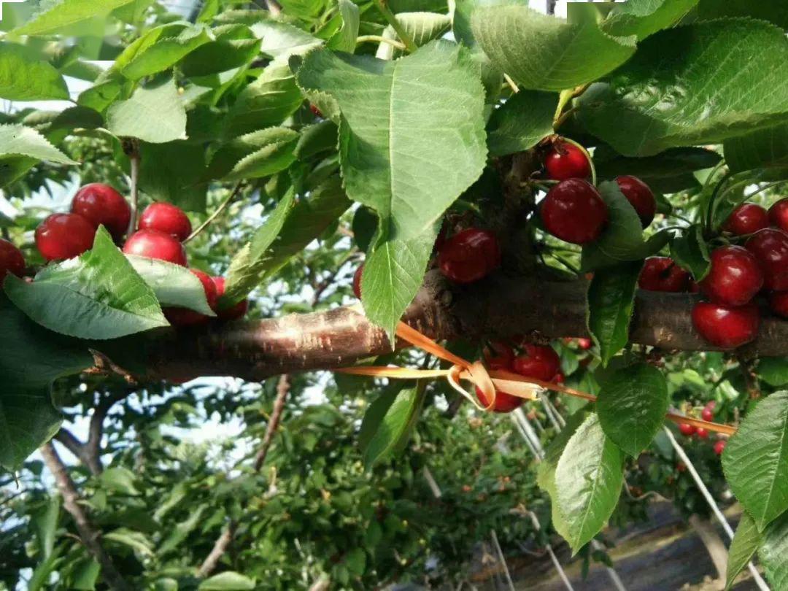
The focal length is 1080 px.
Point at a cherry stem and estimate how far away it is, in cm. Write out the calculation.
Location: (217, 211)
Endpoints: (184, 244), (243, 181)
Size in the image = sqrt((243 - 184)^2 + (244 - 181)^2) = 86 px
Actual size: about 3.5 cm
Distance from the camera = focal length * actual size / size in the image = 1080 * 3.5 / 86 = 44.0 cm
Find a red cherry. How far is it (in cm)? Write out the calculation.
Location: (726, 323)
Endpoints: (692, 319), (757, 327)
Size in the image = sqrt((757 - 692)^2 + (327 - 319)^2) = 65 px
Actual size: about 2.3 cm
Distance from the camera = focal length * actual size / size in the image = 1080 * 2.3 / 65 = 38.2 cm
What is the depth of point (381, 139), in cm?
29.3
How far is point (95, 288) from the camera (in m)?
0.339
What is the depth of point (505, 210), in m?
0.408
